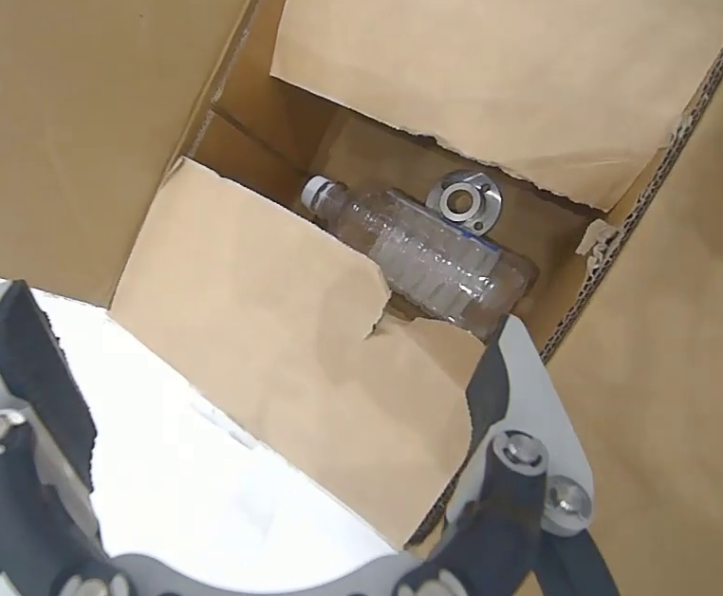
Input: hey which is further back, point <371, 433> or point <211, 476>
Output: point <211, 476>
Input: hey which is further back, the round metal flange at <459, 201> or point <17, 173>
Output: the round metal flange at <459, 201>
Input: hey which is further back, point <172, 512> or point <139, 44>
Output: point <172, 512>
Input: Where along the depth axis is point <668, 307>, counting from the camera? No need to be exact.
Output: 21 cm
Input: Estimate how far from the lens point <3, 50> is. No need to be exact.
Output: 20 cm
